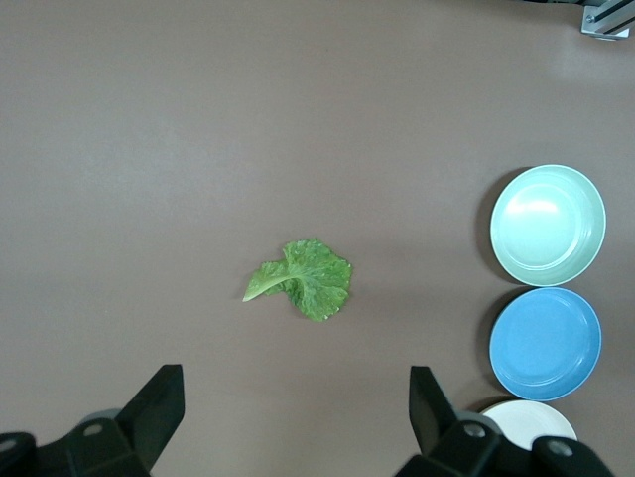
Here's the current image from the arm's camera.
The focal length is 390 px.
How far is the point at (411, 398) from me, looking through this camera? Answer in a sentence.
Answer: The camera is separated from the point at (411, 398) by 0.149m.
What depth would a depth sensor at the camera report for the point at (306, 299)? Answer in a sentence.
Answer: The point at (306, 299) has a depth from the camera of 0.602m.
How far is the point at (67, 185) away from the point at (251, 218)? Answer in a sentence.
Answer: The estimated distance from the point at (251, 218) to the point at (67, 185) is 0.278m.
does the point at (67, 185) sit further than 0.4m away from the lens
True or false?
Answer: true
